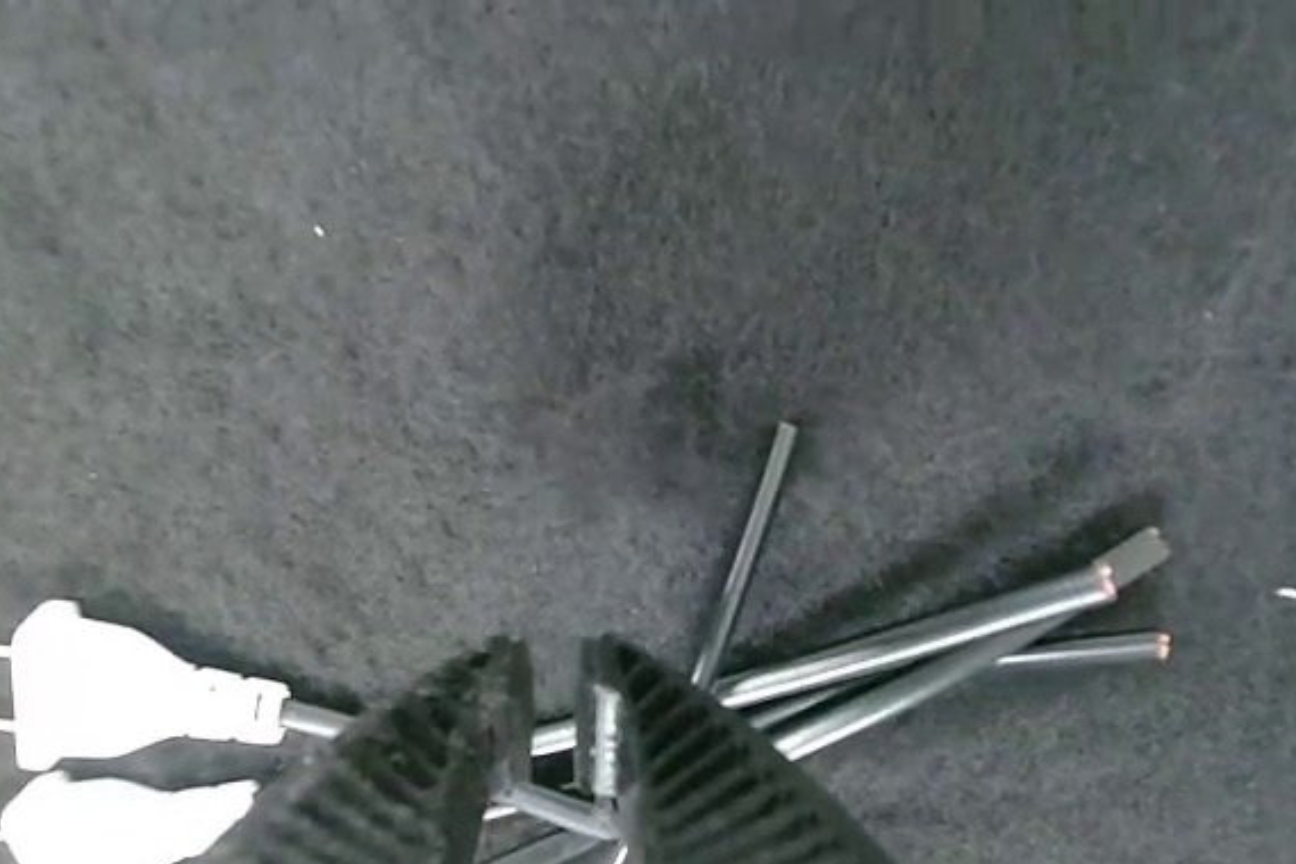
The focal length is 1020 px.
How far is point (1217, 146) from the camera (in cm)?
11.3
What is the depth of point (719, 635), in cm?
14.1
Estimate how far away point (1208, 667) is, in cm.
13.6
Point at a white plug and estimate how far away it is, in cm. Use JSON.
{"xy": [101, 692], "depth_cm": 14.9}
